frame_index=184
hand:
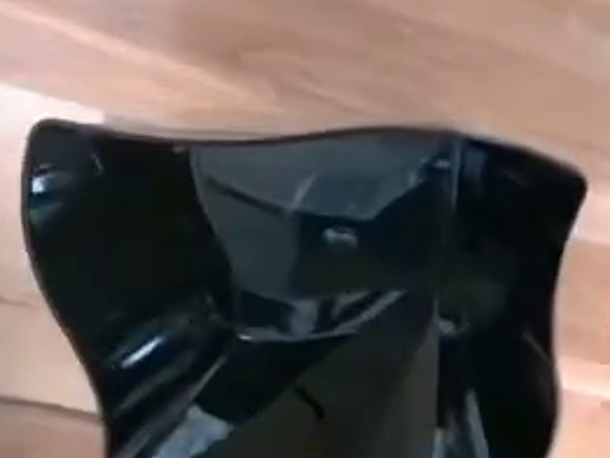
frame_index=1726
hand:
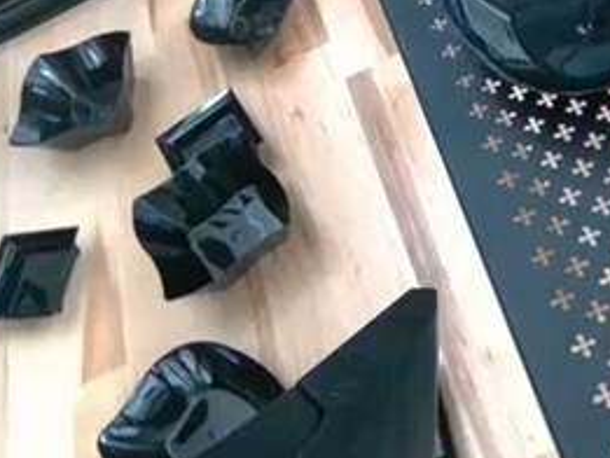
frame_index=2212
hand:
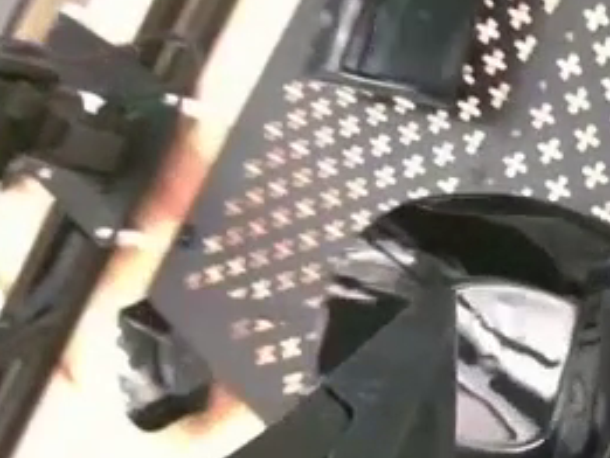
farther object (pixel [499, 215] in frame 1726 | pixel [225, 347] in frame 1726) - pixel [225, 347] in frame 1726
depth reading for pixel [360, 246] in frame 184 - 0.164 metres
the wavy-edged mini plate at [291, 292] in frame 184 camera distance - 0.173 metres
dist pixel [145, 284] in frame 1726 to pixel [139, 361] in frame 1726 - 0.050 metres
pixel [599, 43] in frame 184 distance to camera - 0.131 metres
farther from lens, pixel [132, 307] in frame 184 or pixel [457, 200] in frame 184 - pixel [132, 307] in frame 184
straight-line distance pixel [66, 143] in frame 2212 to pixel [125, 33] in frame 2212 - 0.129 metres
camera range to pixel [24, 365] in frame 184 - 0.203 metres
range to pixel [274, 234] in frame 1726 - 0.460 metres
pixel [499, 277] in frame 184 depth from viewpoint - 0.163 metres
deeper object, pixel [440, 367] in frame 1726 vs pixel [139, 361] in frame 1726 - pixel [139, 361] in frame 1726
